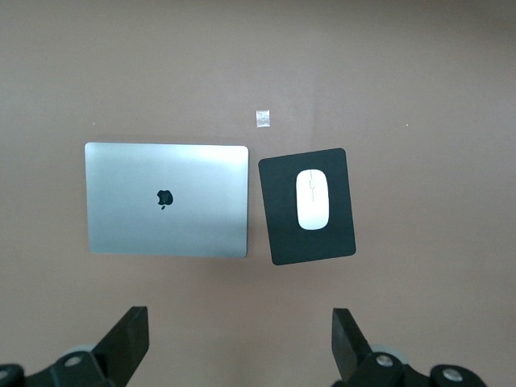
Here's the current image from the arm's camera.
### After a horizontal flip of the picture, would the laptop sit further to the left or right than the mouse?
right

### Someone meant to say 'the right one' of the laptop and the mouse, as the camera sees them, but said 'the left one' by mistake. Which did they intend, the mouse or the laptop?
the mouse

